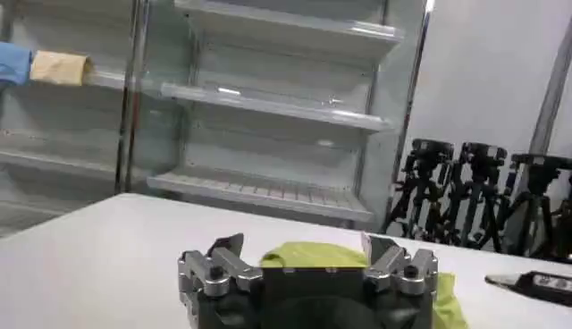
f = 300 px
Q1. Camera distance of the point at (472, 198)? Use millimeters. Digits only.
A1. 1315

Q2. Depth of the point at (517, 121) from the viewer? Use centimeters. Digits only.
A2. 172.2

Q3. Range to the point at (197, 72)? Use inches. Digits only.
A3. 58.9

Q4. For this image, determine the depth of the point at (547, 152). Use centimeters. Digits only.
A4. 172.8

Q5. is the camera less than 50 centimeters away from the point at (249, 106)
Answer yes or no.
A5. no

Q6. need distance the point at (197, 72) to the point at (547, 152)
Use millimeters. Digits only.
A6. 2043

